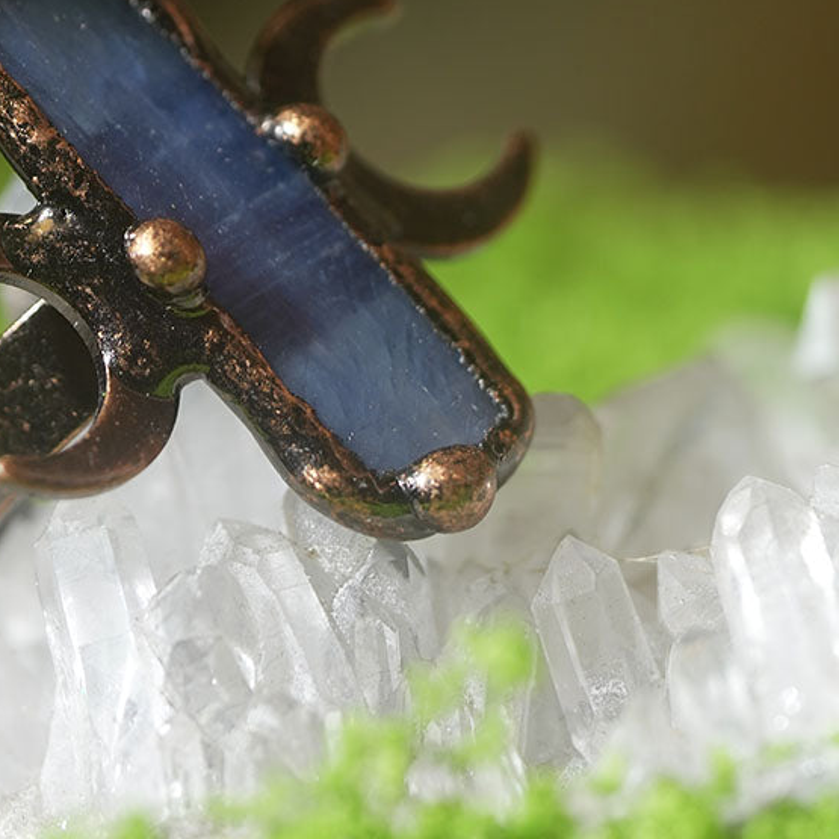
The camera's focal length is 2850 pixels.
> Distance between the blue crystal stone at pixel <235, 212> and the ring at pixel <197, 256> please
about 0.006 m
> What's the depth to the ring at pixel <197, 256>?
about 0.110 m
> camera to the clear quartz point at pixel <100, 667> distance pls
about 0.111 m
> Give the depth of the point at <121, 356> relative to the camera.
about 0.111 m
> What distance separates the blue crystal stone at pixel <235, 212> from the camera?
about 0.116 m
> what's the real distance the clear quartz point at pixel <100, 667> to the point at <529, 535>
about 0.021 m
